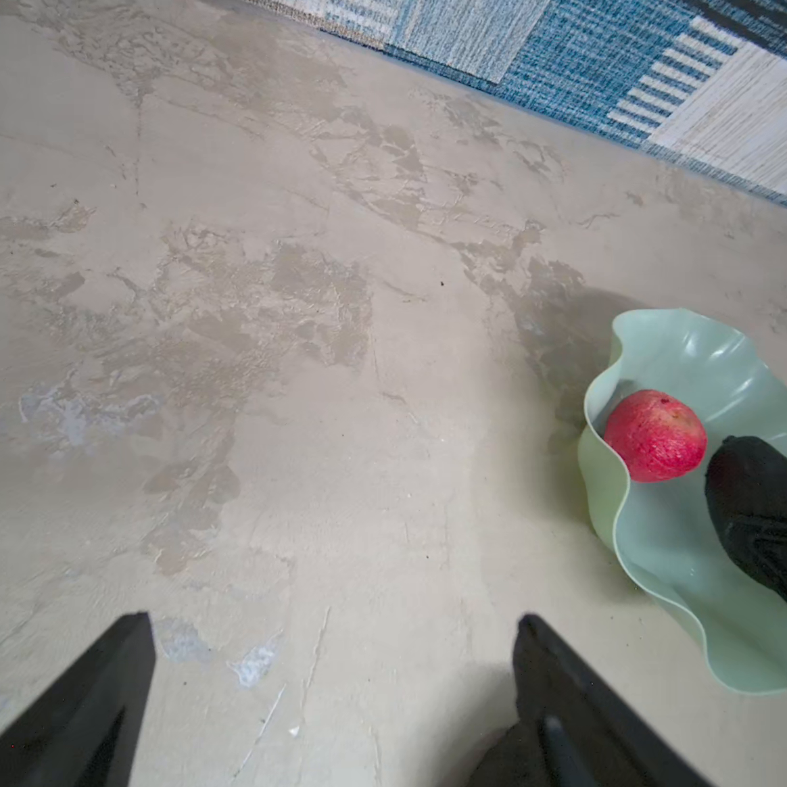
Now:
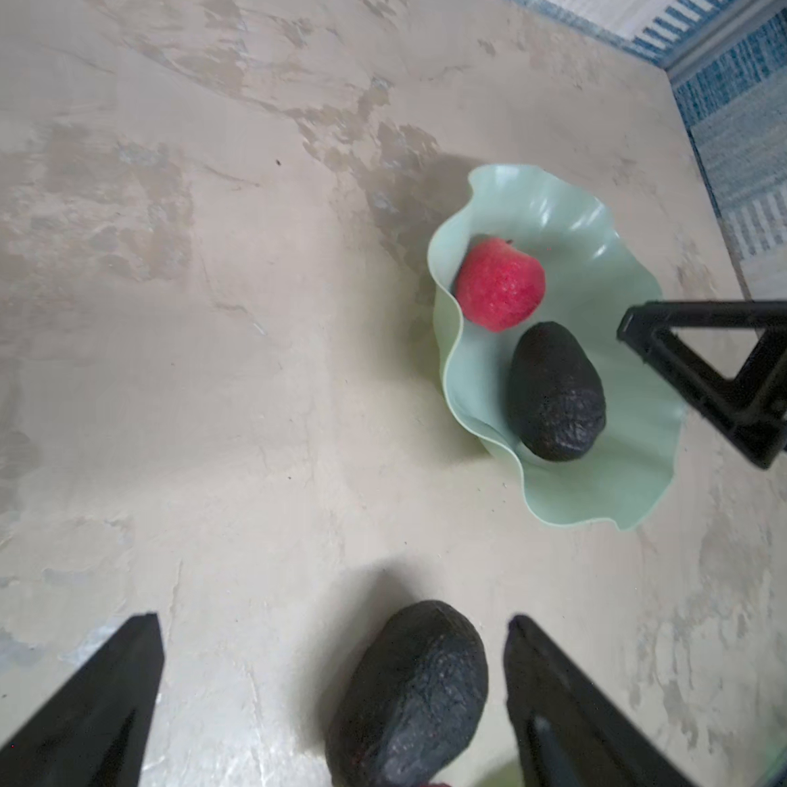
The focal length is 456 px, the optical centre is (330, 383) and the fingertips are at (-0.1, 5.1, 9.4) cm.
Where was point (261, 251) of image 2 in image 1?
[421, 353]
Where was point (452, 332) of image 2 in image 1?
[606, 476]
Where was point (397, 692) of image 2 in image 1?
out of view
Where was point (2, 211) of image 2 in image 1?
[241, 301]
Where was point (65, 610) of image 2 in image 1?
[237, 624]
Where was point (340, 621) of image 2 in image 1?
[462, 713]
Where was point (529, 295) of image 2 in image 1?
[688, 456]
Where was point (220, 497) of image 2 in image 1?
[367, 559]
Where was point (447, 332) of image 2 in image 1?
[599, 471]
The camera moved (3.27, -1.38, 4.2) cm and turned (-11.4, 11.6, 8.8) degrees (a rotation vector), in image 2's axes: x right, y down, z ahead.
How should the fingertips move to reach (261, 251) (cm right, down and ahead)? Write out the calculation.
In image 1: (421, 353)
Lens distortion: small
With the camera's turn undone = (421, 353) rotated by (11.4, -11.6, -8.8) degrees = (316, 254)
Disparity in x = 316 - 261 = 55 px
Pixels from centre = 316 - 330 = -14 px
Depth = (focal length * move right - pixels from centre * move ahead) / disparity = (456 * 3.27 - (-14) * 4.2) / 55 = (1491.12 - (-58.8)) / 55 = 1549.92 / 55 = 28.2 cm
Right of the camera ≈ -4.3 cm
Down from the camera ≈ -7.6 cm
Offset = (right, down, depth) - fingertips = (-4.3, -7.6, 28.2) - (-0.1, 5.1, 9.4) = (-4.2, -12.7, 18.8) cm
Is that point where the fingertips would close? no
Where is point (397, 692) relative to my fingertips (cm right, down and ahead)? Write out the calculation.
In image 1: out of view, so can't triangulate
Depth by eye ≈ 20.3 cm
Right of the camera ≈ 3.0 cm
Down from the camera ≈ 12.9 cm
Offset = (right, down, depth) - fingertips = (3.0, 12.9, 20.3) - (-0.1, 5.1, 9.4) = (3.1, 7.8, 10.9) cm
Is that point where the fingertips would close? no
